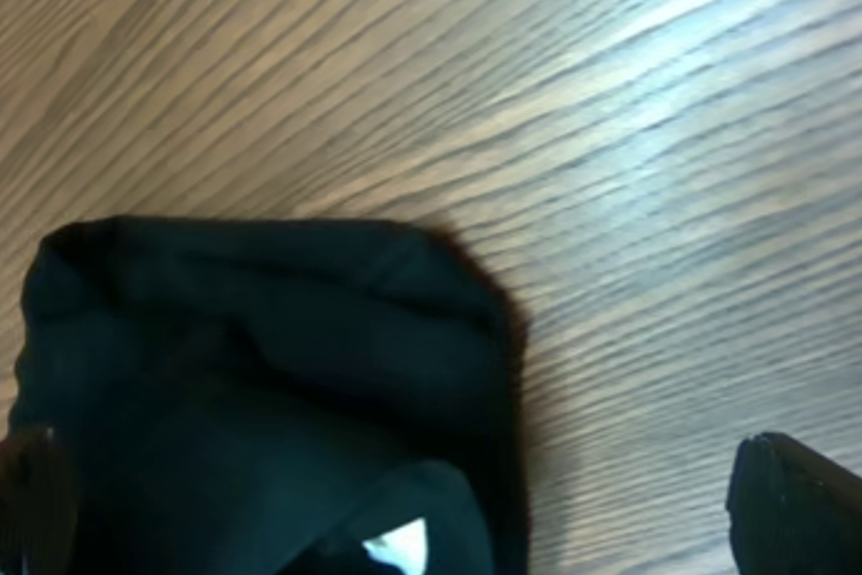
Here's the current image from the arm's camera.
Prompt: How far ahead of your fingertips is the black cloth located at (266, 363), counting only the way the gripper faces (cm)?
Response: 20 cm

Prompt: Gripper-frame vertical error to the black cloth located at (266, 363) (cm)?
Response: down by 13 cm

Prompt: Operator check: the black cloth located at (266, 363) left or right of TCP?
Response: left

